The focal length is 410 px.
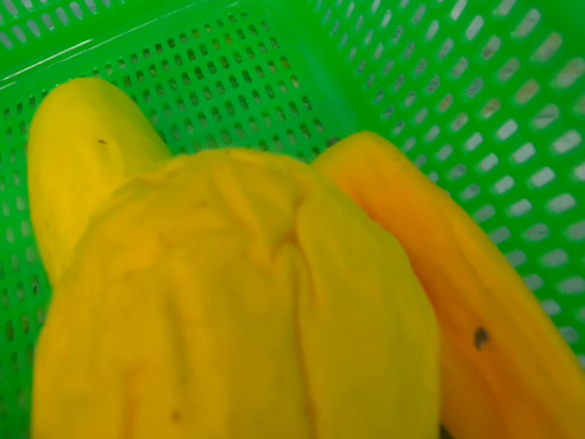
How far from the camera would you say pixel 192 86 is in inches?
7.27

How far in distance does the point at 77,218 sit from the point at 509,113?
0.417 feet

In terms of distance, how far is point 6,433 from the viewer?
149 mm

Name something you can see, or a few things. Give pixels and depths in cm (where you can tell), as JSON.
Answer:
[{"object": "long yellow fruit", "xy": [83, 155], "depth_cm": 11.8}, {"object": "orange fruit", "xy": [507, 339], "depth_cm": 10.6}, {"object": "wrinkled yellow fruit", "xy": [228, 339]}]

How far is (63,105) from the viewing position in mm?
126

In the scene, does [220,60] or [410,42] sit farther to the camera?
[220,60]

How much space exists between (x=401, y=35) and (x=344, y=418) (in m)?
0.125

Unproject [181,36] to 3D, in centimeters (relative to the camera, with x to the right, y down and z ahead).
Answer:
(-5.6, -8.8, 19.3)

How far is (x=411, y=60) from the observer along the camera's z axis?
146 mm

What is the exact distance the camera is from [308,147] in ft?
0.584

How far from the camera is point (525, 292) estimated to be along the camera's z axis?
109mm

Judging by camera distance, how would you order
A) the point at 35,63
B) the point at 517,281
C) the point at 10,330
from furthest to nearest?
the point at 35,63
the point at 10,330
the point at 517,281

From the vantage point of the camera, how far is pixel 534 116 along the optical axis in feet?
0.387

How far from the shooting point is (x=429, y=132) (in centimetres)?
15.2

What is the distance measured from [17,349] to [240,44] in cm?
15.7

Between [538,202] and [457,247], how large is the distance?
0.036 metres

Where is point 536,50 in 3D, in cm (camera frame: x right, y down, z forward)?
(6.2, -4.1, 10.9)

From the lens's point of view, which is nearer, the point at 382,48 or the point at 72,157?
the point at 72,157
